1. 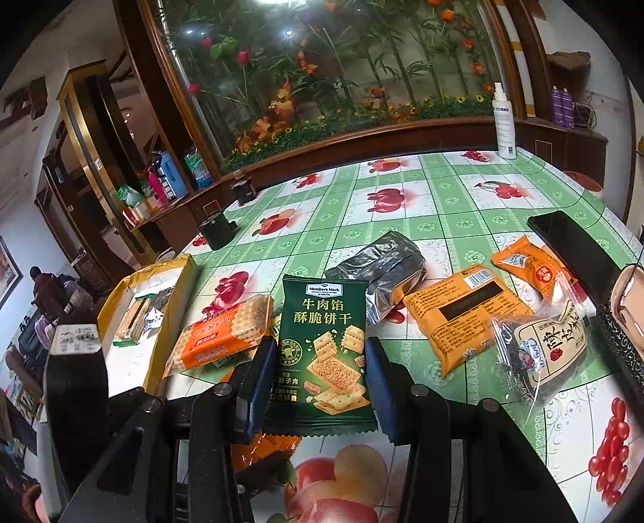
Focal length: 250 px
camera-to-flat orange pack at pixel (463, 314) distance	161 mm
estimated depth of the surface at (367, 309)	188 mm
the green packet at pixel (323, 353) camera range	118 mm
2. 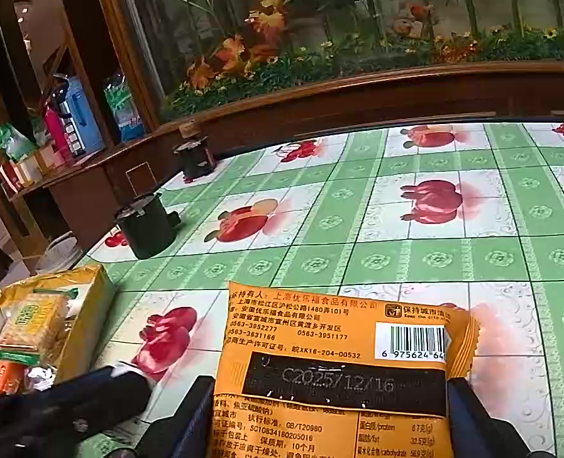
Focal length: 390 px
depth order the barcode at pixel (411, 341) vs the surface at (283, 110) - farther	The surface at (283, 110)
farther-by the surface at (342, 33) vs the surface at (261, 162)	559 mm
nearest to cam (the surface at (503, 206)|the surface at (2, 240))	The surface at (503, 206)
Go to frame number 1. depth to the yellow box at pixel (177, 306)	306 mm
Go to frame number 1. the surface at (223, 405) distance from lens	69 mm
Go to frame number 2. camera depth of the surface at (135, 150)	1468 mm
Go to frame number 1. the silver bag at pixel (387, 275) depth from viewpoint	200 mm
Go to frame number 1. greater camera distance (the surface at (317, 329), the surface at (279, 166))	The surface at (279, 166)
